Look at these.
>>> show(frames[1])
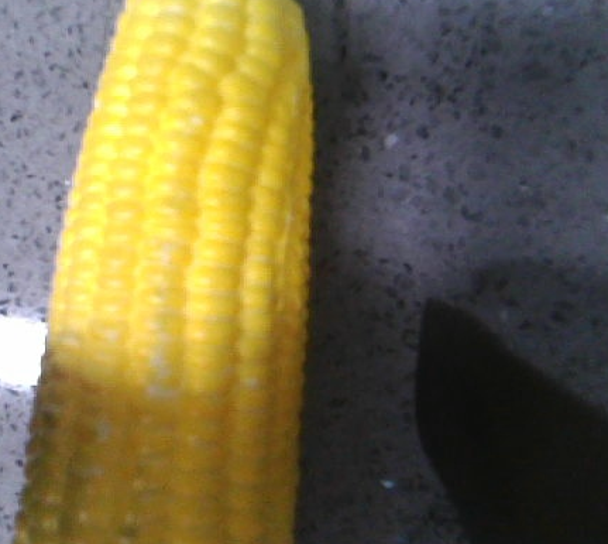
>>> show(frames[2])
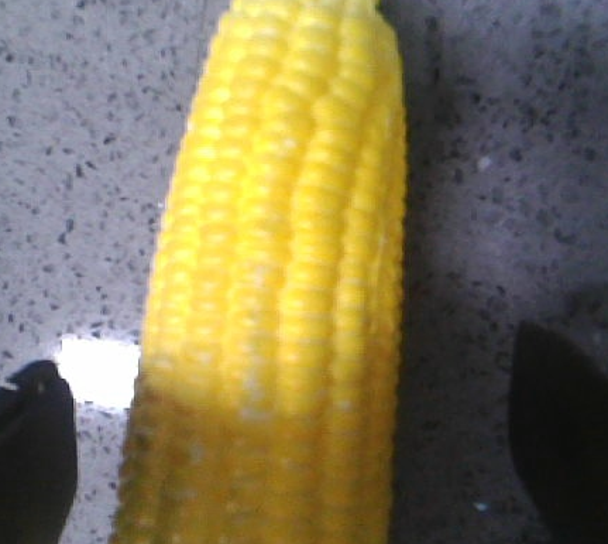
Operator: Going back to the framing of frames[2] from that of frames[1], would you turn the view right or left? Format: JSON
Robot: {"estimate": "left"}
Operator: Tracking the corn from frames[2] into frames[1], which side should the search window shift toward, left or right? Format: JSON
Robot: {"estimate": "left"}
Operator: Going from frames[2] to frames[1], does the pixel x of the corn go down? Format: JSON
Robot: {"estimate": "yes"}
